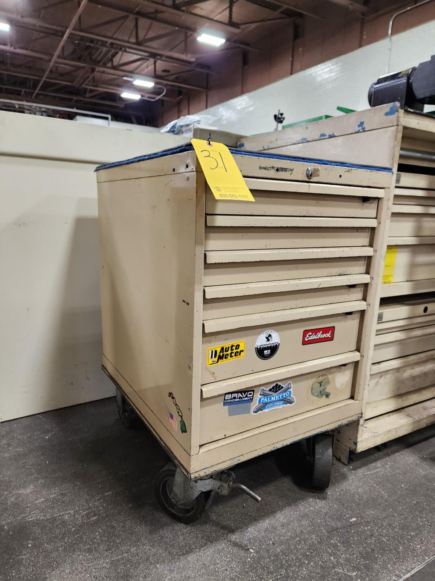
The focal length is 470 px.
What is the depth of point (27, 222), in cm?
153.4
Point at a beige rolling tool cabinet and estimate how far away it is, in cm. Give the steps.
Position in the image: (236, 310)
Edges: (198, 516), (259, 155)
Apparent size = sqrt((259 - 198)^2 + (516 - 155)^2) = 366 px
Real size: about 85.0 cm
Depth = focal length * real size / apparent size = 470 * 85.0 / 366 = 109.2 cm
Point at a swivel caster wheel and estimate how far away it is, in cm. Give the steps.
Position in the image: (172, 502)
Edges: (157, 474), (195, 520)
Apparent size = sqrt((195 - 157)^2 + (520 - 474)^2) = 60 px
Real size: about 15.0 cm
Depth = focal length * real size / apparent size = 470 * 15.0 / 60 = 117.5 cm
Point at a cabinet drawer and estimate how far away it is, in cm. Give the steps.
Position in the image: (294, 204)
Edges: (205, 203), (377, 205)
Apparent size = sqrt((377 - 205)^2 + (205 - 203)^2) = 172 px
Real size: about 38.2 cm
Depth = focal length * real size / apparent size = 470 * 38.2 / 172 = 104.4 cm
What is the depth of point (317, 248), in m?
1.119
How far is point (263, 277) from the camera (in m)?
1.051
